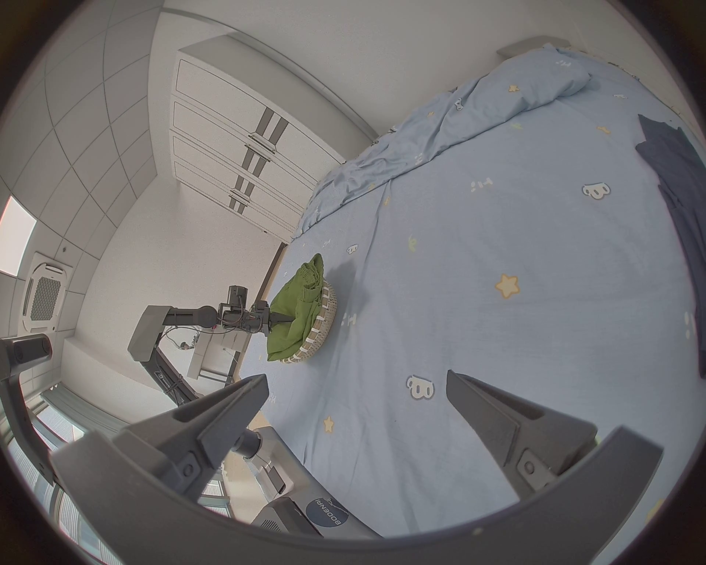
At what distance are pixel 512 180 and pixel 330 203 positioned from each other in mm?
785

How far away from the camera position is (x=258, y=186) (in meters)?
1.586

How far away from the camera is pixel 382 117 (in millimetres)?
1220

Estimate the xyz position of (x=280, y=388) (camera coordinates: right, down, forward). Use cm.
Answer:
(-23.4, 34.3, 55.4)

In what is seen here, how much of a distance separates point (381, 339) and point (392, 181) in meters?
0.542

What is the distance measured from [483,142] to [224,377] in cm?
392.5

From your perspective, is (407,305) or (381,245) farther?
(381,245)

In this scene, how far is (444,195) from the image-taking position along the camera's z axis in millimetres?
402

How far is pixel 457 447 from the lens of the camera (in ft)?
0.589

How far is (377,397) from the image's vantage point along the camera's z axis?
0.306 m

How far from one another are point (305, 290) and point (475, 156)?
20.99 inches

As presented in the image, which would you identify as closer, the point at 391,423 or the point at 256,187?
the point at 391,423

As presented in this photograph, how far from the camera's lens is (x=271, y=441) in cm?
42.6

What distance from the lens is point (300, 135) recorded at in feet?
3.450

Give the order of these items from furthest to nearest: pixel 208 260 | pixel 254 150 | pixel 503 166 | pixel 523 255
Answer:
pixel 208 260 > pixel 254 150 > pixel 503 166 > pixel 523 255

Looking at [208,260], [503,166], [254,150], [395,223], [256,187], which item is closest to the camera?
[503,166]

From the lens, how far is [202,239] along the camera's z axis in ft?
8.551

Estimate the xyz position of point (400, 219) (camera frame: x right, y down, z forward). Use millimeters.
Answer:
(128, -172, 488)

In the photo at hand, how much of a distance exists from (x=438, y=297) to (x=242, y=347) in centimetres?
341.5

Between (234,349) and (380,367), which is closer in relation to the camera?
(380,367)

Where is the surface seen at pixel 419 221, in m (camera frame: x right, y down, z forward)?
(0.160, -0.146, 0.428)

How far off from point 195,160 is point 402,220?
214.1 centimetres

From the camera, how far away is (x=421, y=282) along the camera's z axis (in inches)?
13.80
